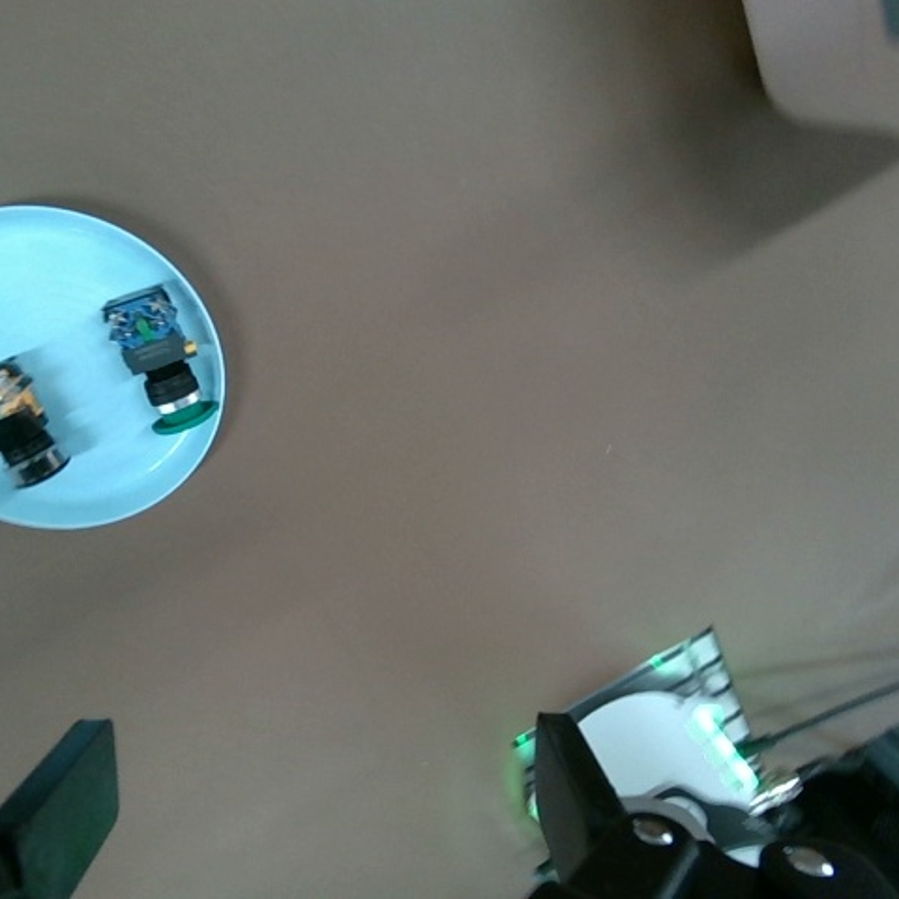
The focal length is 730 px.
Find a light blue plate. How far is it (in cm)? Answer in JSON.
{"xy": [4, 281], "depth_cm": 38.7}
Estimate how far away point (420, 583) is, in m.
0.525
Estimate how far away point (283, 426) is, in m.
0.455
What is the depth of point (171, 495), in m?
0.458
